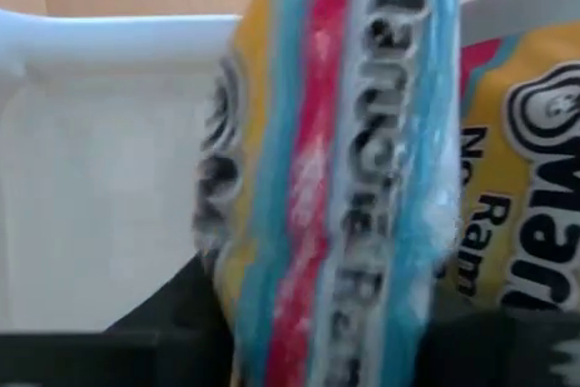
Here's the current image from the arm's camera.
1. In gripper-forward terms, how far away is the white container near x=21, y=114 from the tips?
Still 5.4 centimeters.
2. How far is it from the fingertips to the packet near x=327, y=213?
It measures 5.3 centimeters.
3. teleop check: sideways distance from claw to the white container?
For the white container: 9.0 centimeters left.
